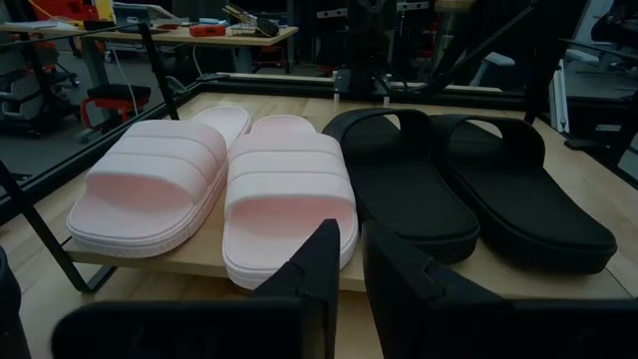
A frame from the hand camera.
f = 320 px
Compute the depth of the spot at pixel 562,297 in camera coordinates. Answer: approximately 21.6 cm
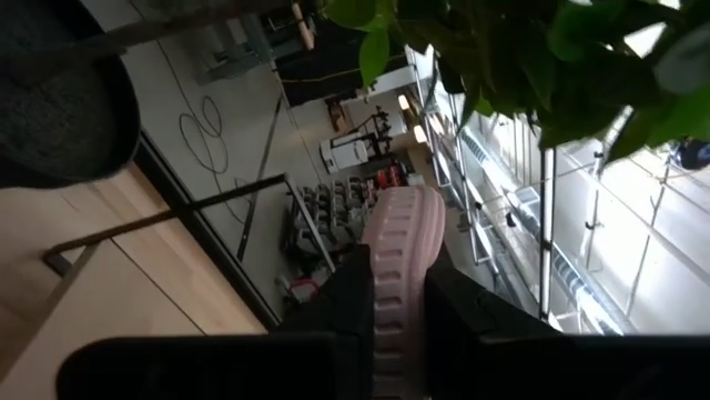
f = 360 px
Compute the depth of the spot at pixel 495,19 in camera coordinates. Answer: approximately 13.0 cm
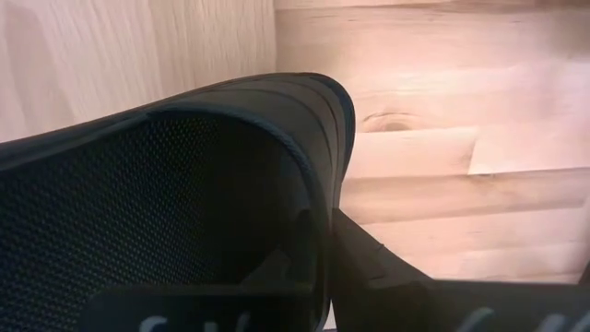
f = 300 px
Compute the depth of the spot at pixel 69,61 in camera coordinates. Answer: approximately 18.7 cm
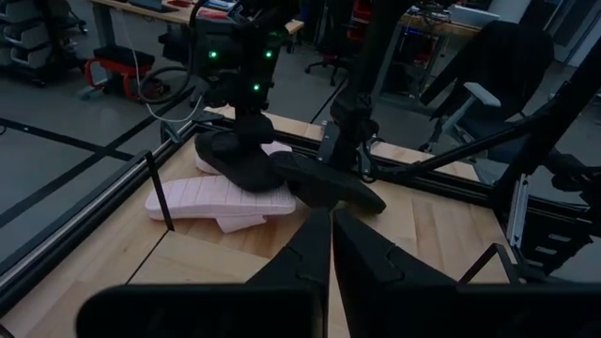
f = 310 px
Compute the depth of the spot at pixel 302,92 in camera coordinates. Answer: approximately 322.5 cm
